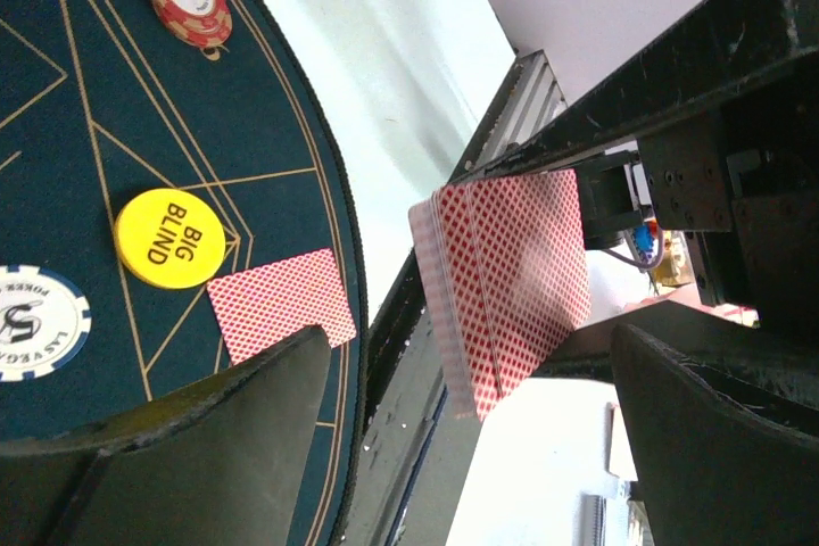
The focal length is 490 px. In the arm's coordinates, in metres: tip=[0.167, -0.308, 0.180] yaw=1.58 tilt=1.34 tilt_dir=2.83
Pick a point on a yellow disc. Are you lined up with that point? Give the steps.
Yellow disc: at (170, 236)
Going straight down, the gripper lands at: (465, 332)
Error right in the picture ≈ -0.025 m
Error up in the picture ≈ 0.061 m
Picture right, in the arm's axes = (cos(yaw), sin(yaw)) = (cos(1.58), sin(1.58)) = (-0.009, 1.000)
Picture up, in the arm's axes = (-sin(yaw), cos(yaw)) = (-1.000, -0.009)
Move = error right × picture right + error up × picture up = -0.025 × (-0.009, 1.000) + 0.061 × (-1.000, -0.009) = (-0.061, -0.026) m
Target = tip + move = (0.167, -0.308) + (-0.061, -0.026) = (0.106, -0.334) m
Length of the move = √((-0.061)² + (-0.026)²) = 0.066 m
Lined up (within 0.02 m)? 0.066 ≥ 0.02, so no
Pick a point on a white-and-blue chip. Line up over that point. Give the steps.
White-and-blue chip: at (39, 312)
Going straight down, the gripper lands at: (465, 332)
Error right in the picture ≈ -0.072 m
Error up in the picture ≈ 0.011 m
Picture right, in the arm's axes = (cos(yaw), sin(yaw)) = (cos(1.58), sin(1.58)) = (-0.009, 1.000)
Picture up, in the arm's axes = (-sin(yaw), cos(yaw)) = (-1.000, -0.009)
Move = error right × picture right + error up × picture up = -0.072 × (-0.009, 1.000) + 0.011 × (-1.000, -0.009) = (-0.010, -0.072) m
Target = tip + move = (0.167, -0.308) + (-0.010, -0.072) = (0.157, -0.380) m
Length of the move = √((-0.010)² + (-0.072)²) = 0.073 m
Lined up before moving (within 0.02 m)? 0.073 ≥ 0.02, so no
